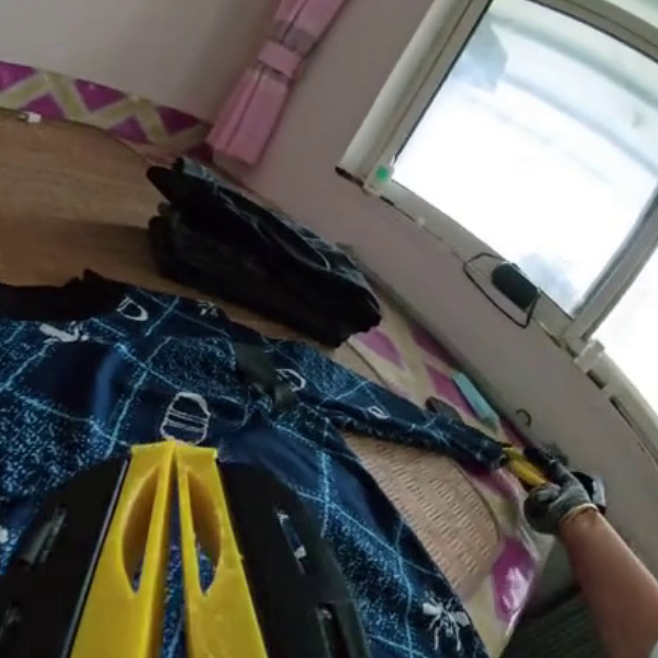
<question>How long would a straight line from the surface at 8,215 to the surface at 325,335 be?</question>
<answer>~560 millimeters</answer>
<question>At what distance from the camera does the surface at 195,357 appear?</question>
<answer>~453 millimeters</answer>
<question>Please report the distance between the lens and the surface at 443,238.</question>
<answer>~1546 millimeters</answer>
